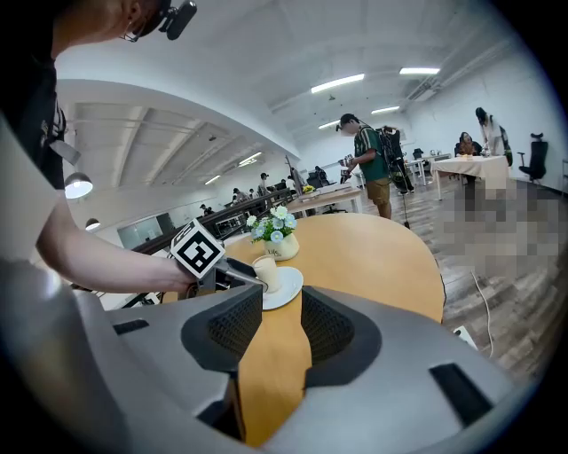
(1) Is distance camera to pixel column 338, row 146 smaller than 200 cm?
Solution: No
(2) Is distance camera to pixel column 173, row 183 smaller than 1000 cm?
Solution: Yes
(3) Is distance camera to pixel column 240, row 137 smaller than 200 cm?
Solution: No
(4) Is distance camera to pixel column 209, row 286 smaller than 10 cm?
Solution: No
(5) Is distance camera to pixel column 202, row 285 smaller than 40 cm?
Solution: Yes
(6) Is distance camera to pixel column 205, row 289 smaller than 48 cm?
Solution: Yes
